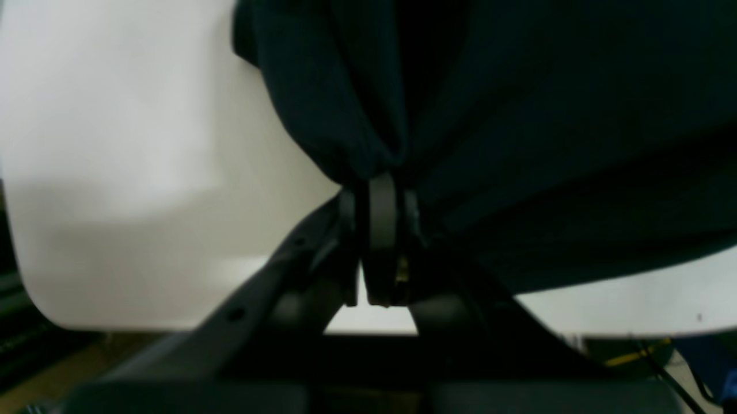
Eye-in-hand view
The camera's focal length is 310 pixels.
More than 500 millimeters between the camera and the spot at pixel <312, 180>?
A) No
B) Yes
A
Estimate how far from the lens the spot at pixel <218, 25> is.
A) 117 millimeters
B) 207 millimeters
B
how far away is the spot at pixel <127, 187> from the camera in this shot
A) 247 millimeters
B) 375 millimeters
A
